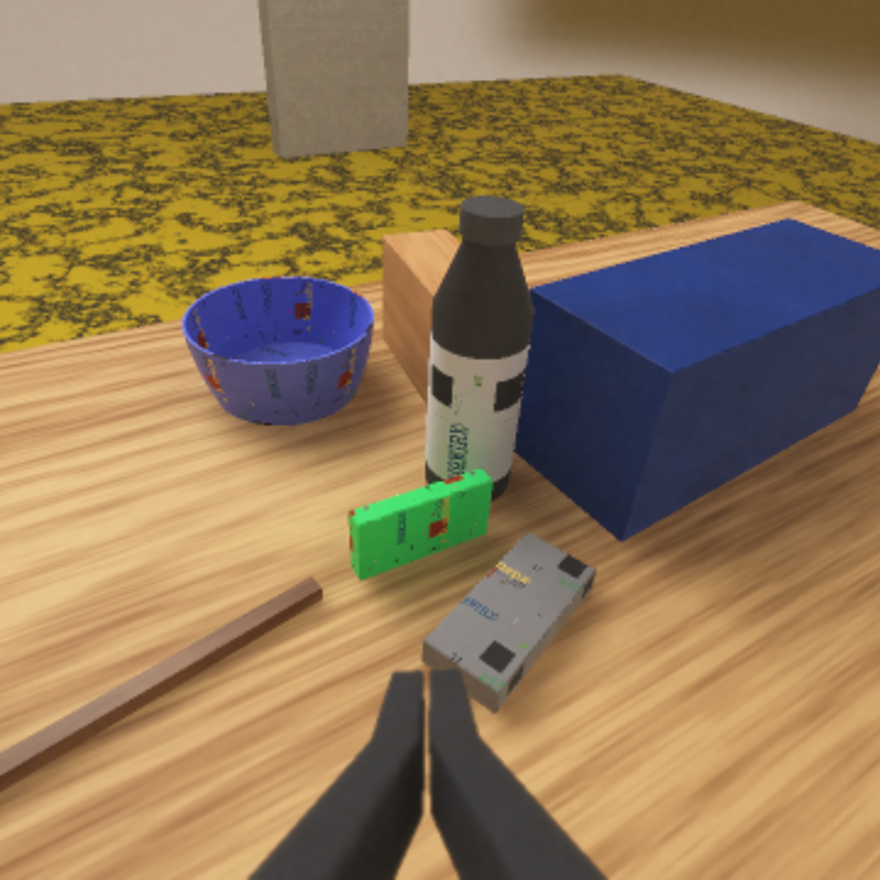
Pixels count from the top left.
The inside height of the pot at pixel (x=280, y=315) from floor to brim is 49 mm.
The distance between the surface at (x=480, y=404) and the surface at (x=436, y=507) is 58 mm.
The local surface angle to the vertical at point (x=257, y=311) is 12 degrees.
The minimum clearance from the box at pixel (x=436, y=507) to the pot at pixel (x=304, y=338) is 118 mm.
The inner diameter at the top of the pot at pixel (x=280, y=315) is 122 mm.
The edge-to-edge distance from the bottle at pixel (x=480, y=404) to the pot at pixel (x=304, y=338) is 69 mm.
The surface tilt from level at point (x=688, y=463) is 90 degrees.
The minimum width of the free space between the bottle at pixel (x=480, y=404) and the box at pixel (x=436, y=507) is 14 mm.
